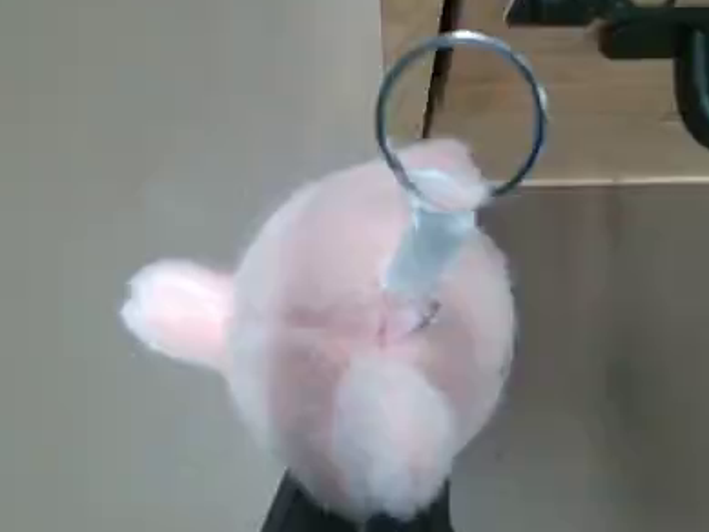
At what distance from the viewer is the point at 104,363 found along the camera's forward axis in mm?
433

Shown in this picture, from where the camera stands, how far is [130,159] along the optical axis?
440mm

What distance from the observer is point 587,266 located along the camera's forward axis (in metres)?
0.42

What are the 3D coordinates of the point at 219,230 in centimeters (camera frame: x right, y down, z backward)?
(-8.0, -2.1, -43.4)

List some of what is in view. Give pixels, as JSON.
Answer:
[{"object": "metal ring", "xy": [462, 115]}, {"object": "pink doll", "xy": [365, 350]}]

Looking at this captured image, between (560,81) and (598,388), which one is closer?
(560,81)

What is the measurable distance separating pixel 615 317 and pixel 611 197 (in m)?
0.07

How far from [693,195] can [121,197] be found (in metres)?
0.35

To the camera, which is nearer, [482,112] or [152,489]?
[482,112]

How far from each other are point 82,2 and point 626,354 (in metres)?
0.40

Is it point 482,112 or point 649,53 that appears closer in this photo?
point 649,53

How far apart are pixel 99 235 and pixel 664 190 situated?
34.4 centimetres

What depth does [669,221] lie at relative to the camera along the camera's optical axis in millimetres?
416

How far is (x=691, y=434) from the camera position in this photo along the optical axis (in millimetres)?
407

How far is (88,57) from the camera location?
1.460 feet

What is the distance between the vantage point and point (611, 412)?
16.19 inches

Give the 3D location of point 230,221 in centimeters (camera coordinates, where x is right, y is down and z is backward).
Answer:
(-7.4, -2.7, -43.4)

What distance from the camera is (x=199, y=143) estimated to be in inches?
17.23
